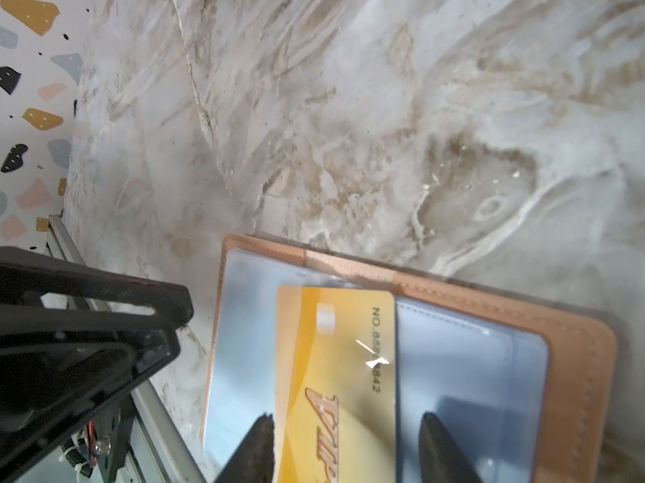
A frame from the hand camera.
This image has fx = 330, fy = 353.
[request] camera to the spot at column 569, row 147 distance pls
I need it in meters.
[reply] It's about 0.078 meters away.
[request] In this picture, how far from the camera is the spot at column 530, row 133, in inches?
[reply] Around 3.3 inches.
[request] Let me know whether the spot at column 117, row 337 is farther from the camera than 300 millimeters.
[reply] nope
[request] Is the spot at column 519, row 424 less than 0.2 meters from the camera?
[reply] yep
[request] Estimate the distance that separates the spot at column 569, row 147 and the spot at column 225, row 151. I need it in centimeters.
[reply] It's about 16.4 centimeters.
